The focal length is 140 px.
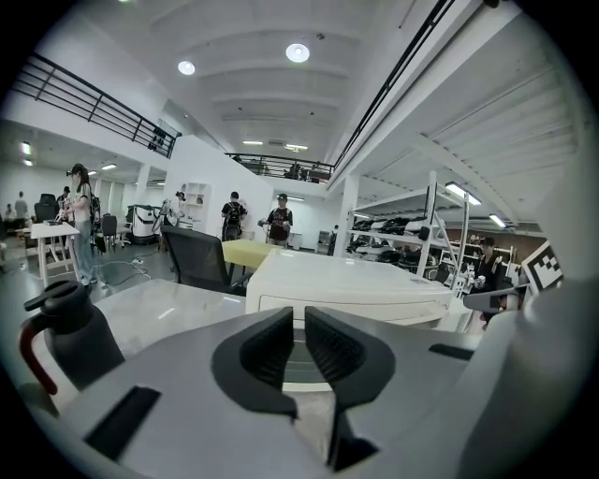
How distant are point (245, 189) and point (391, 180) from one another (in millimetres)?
3906

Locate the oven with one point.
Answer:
(346, 285)

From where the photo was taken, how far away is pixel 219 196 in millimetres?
3567

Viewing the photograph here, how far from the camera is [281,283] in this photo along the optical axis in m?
0.18

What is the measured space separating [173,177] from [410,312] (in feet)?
17.84

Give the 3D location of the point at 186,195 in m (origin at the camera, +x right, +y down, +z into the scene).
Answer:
(-3.308, -1.269, 3.376)

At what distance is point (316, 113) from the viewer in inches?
165.92

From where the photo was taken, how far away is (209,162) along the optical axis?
3.43 metres

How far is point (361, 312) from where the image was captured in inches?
7.29

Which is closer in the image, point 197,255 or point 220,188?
point 197,255

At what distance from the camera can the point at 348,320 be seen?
82 mm

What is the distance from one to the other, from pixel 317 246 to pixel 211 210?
4.26 m

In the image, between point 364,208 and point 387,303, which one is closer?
point 387,303

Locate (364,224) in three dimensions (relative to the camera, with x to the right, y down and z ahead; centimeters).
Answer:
(109.3, -26.4, 228.6)

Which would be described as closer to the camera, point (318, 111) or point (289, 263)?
point (289, 263)

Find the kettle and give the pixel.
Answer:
(69,331)

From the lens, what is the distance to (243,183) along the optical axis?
12.109ft

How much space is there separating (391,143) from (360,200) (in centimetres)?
314.4

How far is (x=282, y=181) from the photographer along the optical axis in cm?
510.7
